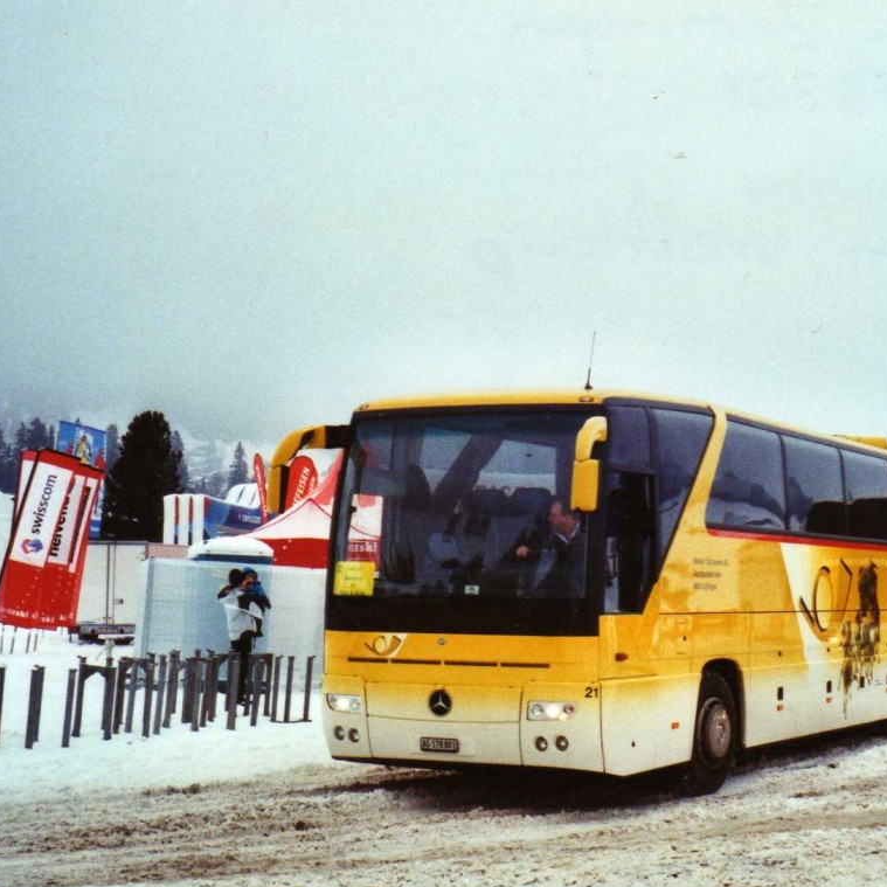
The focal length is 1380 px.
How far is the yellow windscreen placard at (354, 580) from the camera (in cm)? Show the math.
Endpoints: (333, 578), (375, 578)
True span ≈ 33.0 cm
Apparent span = 375 - 333 = 42 px
Depth = focal length * true span / apparent span = 1380 * 33.0 / 42 = 1084.3 cm
